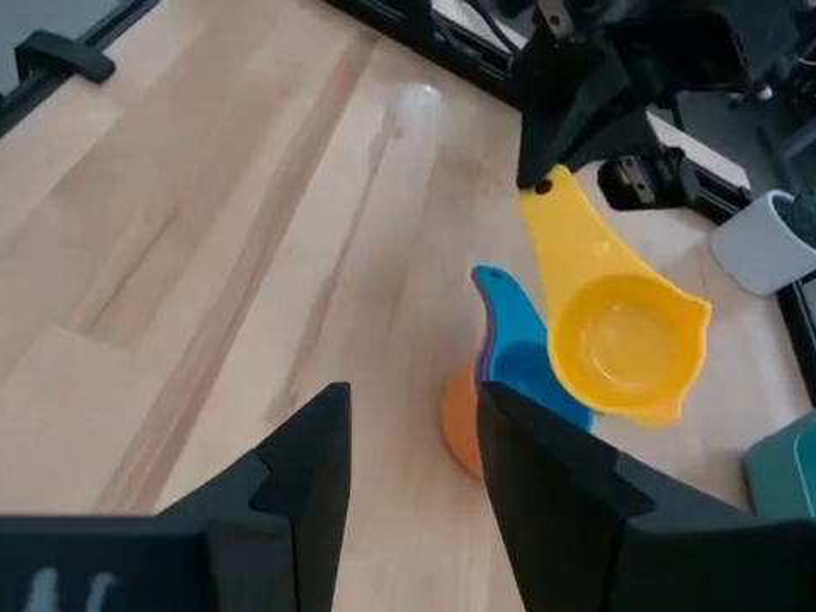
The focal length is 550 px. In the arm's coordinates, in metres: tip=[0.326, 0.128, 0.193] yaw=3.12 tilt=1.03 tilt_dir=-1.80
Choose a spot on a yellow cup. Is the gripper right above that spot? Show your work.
Yellow cup: pixel (626, 320)
Spot straight below the gripper: (241, 580)
Gap right in the image ~ 0.138 m
Gap up in the image ~ 0.094 m
Image right, in the arm's axes = (cos(yaw), sin(yaw)) = (cos(3.12), sin(3.12)) = (-1.000, 0.022)
Image up, in the arm's axes = (-sin(yaw), cos(yaw)) = (-0.022, -1.000)
Move = gap right * image right + gap up * image up = 0.138 * (-1.000, 0.022) + 0.094 * (-0.022, -1.000) = (-0.140, -0.091) m
Target = tip + move = (0.326, 0.128) + (-0.140, -0.091) = (0.186, 0.037) m
Distance to move = sqrt((-0.140)**2 + (-0.091)**2) = 0.167 m
Lined up (within 0.02 m)? 0.167 >= 0.02, so no
